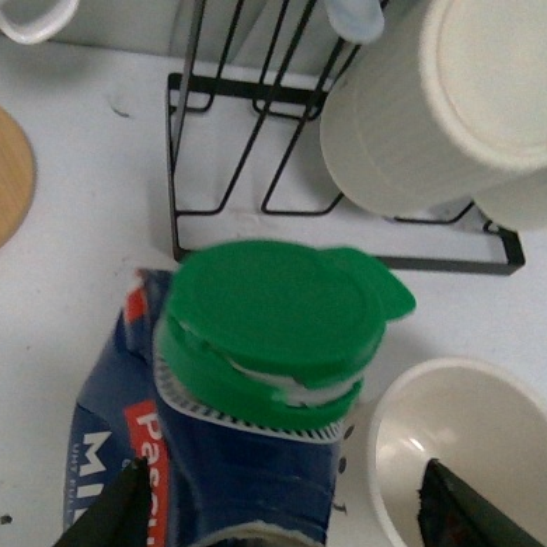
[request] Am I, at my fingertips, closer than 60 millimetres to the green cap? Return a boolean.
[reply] true
